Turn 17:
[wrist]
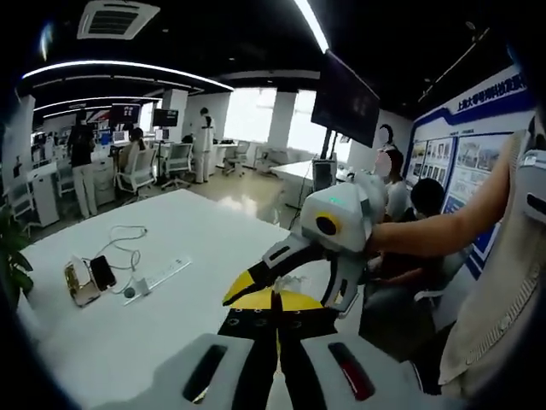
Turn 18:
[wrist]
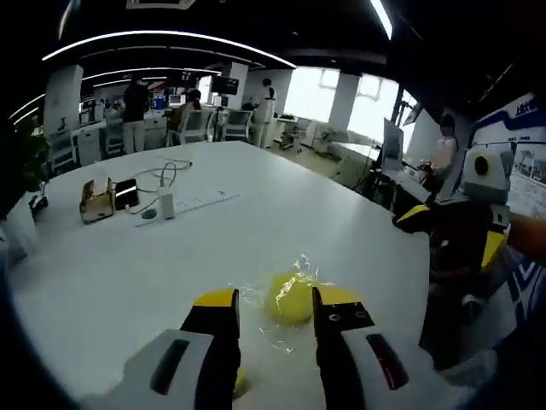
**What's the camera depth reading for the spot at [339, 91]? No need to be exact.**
Roughly 13 ft.

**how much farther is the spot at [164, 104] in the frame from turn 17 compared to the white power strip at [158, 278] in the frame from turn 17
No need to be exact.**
by 15 ft

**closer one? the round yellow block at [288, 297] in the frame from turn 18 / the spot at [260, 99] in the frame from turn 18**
It looks like the round yellow block at [288, 297] in the frame from turn 18 is nearer.

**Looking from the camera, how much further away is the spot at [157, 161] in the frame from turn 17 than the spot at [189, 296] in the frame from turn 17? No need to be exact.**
About 9 ft further away.

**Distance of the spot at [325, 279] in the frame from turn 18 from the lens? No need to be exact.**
Approximately 1 ft.

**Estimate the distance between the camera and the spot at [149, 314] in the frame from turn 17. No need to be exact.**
Roughly 1 ft.

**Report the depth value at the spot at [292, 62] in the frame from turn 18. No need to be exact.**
15 ft, roughly.

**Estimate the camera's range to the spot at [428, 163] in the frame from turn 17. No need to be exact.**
About 8 ft from the camera.

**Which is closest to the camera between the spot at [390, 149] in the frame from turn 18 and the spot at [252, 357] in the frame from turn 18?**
The spot at [252, 357] in the frame from turn 18 is the nearer one.

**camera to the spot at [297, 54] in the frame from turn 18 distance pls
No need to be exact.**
About 12 ft from the camera.

